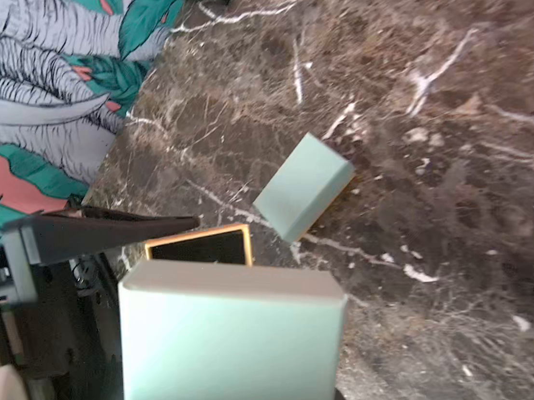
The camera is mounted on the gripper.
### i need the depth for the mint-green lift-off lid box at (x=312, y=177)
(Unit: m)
0.278

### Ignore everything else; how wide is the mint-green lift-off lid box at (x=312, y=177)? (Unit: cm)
5.4

